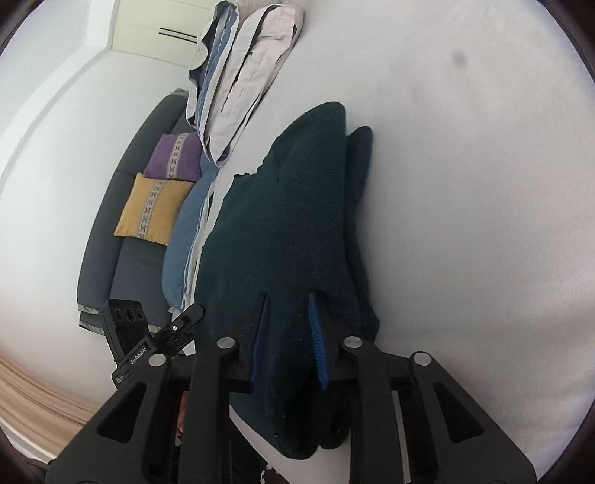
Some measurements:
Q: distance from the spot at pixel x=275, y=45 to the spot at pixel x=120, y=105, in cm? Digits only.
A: 194.2
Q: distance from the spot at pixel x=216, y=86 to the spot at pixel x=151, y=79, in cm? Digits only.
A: 192.3
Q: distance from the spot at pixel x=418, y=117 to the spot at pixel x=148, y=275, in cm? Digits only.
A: 142.2
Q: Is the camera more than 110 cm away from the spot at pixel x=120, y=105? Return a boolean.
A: True
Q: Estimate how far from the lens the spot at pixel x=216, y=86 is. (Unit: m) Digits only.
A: 0.665
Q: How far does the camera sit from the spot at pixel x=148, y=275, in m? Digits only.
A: 1.168
